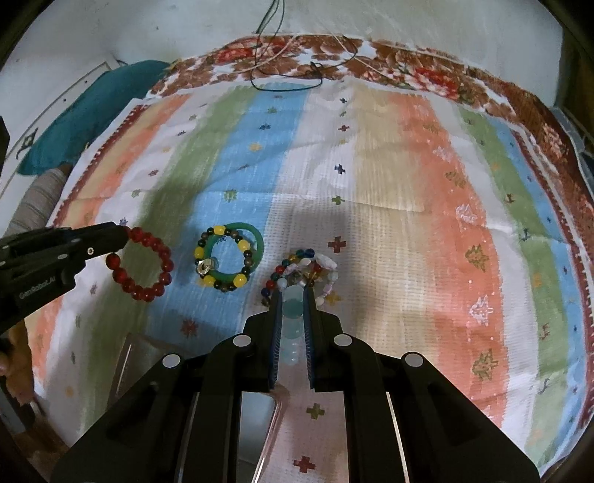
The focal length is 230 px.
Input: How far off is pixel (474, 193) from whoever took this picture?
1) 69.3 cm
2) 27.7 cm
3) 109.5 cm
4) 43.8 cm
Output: 2
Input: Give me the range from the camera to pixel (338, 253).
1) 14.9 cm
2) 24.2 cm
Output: 2
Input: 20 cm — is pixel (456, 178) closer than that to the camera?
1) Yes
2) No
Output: 2
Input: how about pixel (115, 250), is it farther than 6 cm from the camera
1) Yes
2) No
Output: 1
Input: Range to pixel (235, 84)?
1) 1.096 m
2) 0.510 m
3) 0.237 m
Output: 2
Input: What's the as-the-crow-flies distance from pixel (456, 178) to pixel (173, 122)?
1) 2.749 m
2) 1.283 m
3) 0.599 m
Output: 3
